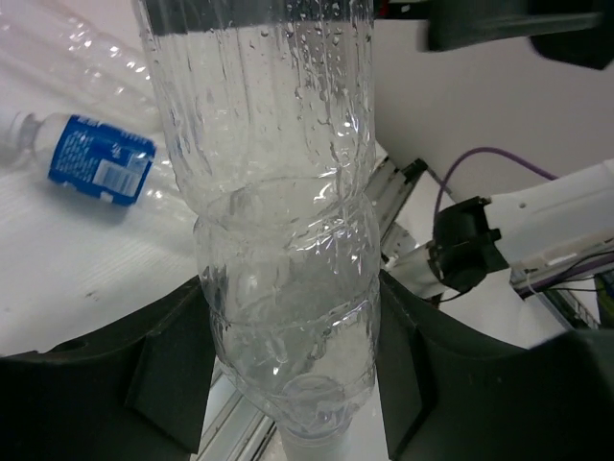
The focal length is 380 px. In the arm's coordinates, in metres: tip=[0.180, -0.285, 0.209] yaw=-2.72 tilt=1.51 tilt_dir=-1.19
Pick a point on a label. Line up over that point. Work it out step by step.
Label: at (103, 160)
Going straight down, the gripper lands at: (149, 387)
Gap right in the picture ≈ -0.089 m
Gap up in the picture ≈ 0.151 m
Picture right, in the arm's axes = (cos(yaw), sin(yaw)) = (cos(-2.72), sin(-2.72)) = (-0.912, -0.409)
Picture up, in the arm's axes = (-sin(yaw), cos(yaw)) = (0.409, -0.912)
Move = gap right × picture right + gap up × picture up = -0.089 × (-0.912, -0.409) + 0.151 × (0.409, -0.912) = (0.143, -0.101) m
New position = tip + move = (0.180, -0.285) + (0.143, -0.101) = (0.323, -0.386) m
Distance to move = √(0.143² + (-0.101)²) = 0.175 m
Lined up before the move (within 0.02 m)? 0.175 ≥ 0.02, so no
